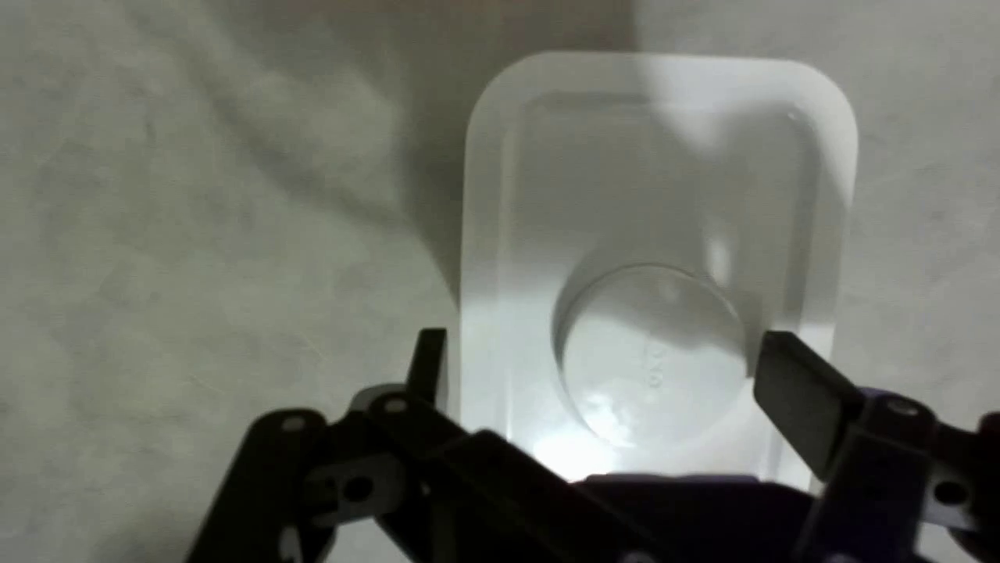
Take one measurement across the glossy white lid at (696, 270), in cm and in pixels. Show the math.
Physical size ≈ 10.7 cm
Endpoints: (462, 259), (838, 277)
Apparent size = sqrt((838 - 462)^2 + (277 - 259)^2) = 376 px
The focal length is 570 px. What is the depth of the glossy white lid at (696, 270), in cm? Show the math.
Depth = focal length * physical size / apparent size = 570 * 10.7 / 376 = 16.2 cm
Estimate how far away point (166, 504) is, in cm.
35.6
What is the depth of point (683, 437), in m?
0.165
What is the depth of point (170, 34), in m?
0.301
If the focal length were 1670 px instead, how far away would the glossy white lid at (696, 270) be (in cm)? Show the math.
Depth = focal length * physical size / apparent size = 1670 * 10.7 / 376 = 47.5 cm
